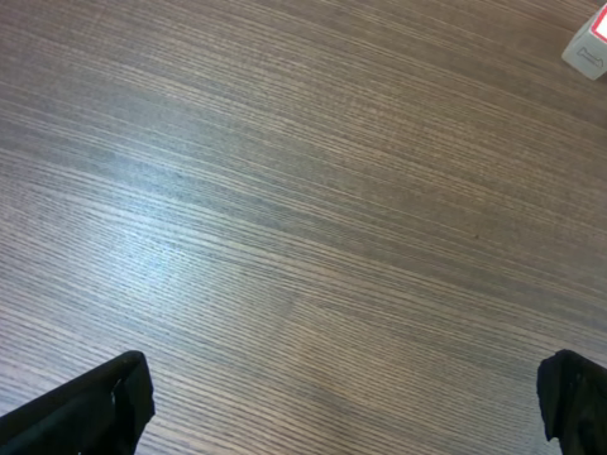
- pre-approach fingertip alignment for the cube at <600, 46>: 6.4 inches right, then 2.5 inches up.
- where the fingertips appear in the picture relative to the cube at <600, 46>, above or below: Below.
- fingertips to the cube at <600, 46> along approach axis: 8.8 inches.
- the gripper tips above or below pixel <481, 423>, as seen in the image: Above.
